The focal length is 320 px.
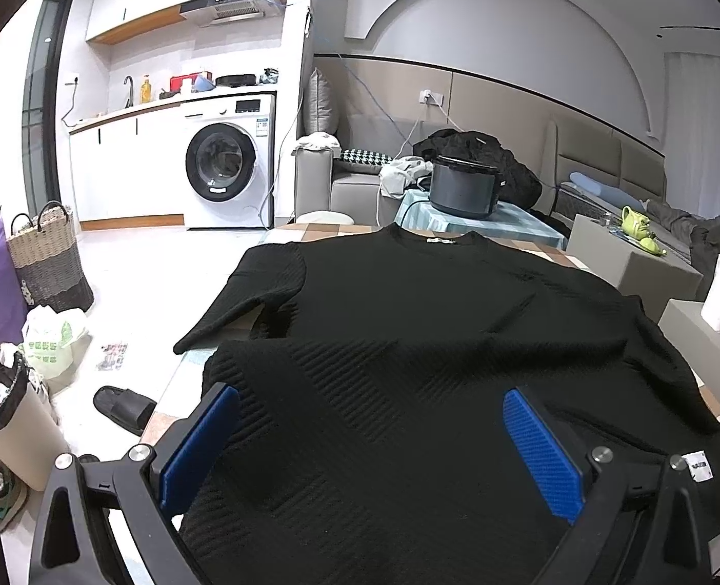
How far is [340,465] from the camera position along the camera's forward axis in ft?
0.666

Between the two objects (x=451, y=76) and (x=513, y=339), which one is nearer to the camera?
(x=513, y=339)

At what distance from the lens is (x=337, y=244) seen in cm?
56.8

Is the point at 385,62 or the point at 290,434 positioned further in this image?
the point at 385,62

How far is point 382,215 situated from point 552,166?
1925mm

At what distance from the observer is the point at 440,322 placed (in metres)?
0.365

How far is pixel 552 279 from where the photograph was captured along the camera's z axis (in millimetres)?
476

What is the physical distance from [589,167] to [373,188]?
2.458m

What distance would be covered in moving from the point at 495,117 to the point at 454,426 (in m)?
2.793

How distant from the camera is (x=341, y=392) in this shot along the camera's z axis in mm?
245

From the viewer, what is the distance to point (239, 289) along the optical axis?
410 millimetres

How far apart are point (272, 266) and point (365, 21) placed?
2.405m

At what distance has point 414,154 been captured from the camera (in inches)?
76.38

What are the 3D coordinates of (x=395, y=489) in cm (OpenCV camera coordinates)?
(2.4, 13.7, 19.0)

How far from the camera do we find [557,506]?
2.38 inches

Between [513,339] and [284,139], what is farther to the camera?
[284,139]

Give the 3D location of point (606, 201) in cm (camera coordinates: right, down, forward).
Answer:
(205.9, -77.2, 199.4)
